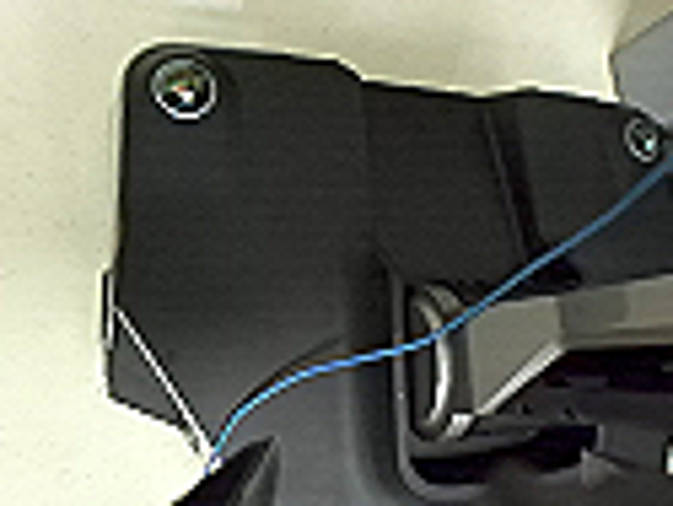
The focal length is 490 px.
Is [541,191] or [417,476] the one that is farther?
[541,191]

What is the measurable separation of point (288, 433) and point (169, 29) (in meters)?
0.62

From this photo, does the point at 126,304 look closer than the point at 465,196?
Yes

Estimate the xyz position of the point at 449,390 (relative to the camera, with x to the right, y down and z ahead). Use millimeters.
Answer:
(81, 99, 350)

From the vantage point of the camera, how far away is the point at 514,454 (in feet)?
1.44

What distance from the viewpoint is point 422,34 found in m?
0.87

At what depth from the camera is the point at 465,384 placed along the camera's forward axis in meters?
0.34

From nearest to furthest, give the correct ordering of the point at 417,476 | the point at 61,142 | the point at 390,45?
1. the point at 417,476
2. the point at 61,142
3. the point at 390,45

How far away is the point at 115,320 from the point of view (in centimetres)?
39.0

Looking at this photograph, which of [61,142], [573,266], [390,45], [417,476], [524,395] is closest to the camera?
[524,395]

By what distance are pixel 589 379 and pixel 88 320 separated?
0.60 meters

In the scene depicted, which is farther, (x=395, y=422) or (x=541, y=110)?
(x=541, y=110)

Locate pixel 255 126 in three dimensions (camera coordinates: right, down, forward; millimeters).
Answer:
(-75, -118, 458)

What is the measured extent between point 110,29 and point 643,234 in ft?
2.50

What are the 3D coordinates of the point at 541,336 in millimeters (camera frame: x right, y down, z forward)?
(122, 50, 290)

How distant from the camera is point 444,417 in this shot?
35.4 cm

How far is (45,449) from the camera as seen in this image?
24.45 inches

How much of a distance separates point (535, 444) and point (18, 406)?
1.982 ft

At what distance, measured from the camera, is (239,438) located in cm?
38.3

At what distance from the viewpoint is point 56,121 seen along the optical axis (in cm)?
67.7

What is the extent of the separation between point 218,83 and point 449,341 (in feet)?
1.01

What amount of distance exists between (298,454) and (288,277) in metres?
0.14

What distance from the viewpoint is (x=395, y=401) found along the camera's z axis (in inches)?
15.23
